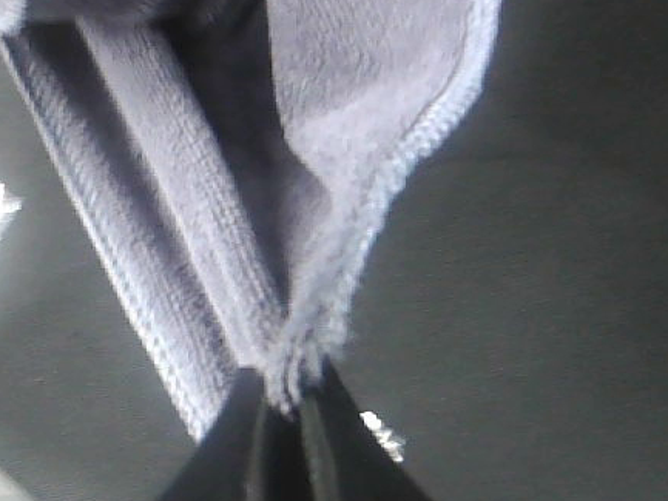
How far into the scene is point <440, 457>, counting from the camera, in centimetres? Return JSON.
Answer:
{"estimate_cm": 31.4}
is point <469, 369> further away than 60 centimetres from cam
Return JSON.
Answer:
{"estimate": false}
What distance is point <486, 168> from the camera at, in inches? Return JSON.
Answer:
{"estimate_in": 13.0}
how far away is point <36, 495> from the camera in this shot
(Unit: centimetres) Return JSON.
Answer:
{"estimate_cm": 38.6}
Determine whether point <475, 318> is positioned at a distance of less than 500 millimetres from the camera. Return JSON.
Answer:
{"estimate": true}
